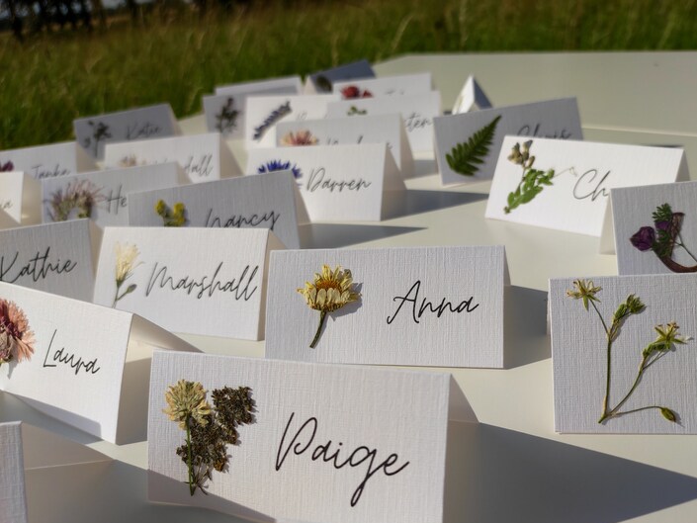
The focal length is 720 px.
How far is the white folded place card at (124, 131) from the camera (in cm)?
62.1
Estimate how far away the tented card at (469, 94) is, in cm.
56.4
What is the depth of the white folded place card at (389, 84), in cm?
62.6
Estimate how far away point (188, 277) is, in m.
0.32
